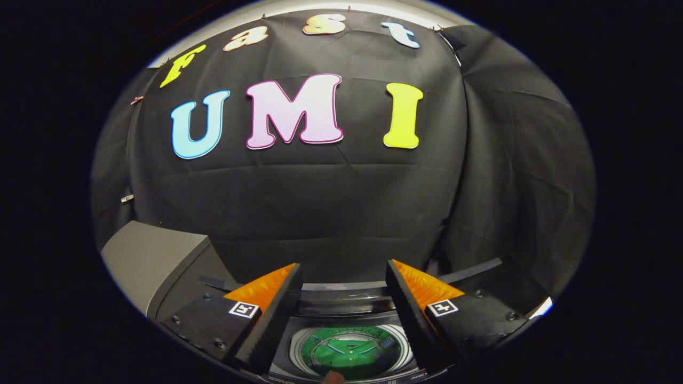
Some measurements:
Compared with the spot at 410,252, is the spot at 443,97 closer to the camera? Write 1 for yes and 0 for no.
1
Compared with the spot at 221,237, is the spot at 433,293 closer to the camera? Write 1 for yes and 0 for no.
1
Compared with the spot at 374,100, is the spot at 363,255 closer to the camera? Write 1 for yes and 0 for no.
0
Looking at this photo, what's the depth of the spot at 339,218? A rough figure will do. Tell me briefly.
Maybe 657 mm.
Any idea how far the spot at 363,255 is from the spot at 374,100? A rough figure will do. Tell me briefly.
Roughly 720 mm.
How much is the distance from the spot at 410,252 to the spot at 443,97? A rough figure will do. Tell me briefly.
That's roughly 829 mm.
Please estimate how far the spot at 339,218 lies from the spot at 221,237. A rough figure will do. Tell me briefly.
About 539 mm apart.
